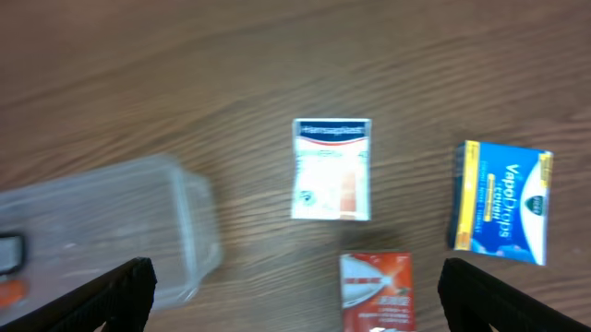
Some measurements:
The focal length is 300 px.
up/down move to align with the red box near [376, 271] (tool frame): down 15.1 centimeters
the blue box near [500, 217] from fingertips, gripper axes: right 20.0 centimeters, then down 9.5 centimeters, then forward 17.2 centimeters
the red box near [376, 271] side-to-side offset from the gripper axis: right 8.3 centimeters
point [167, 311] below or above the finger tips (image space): below
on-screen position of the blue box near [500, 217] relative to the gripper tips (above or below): above
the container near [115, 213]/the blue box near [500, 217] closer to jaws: the blue box
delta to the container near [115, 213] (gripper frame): left 22.4 centimeters, then down 14.0 centimeters, then forward 24.2 centimeters
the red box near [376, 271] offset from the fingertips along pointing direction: 15.7 centimeters
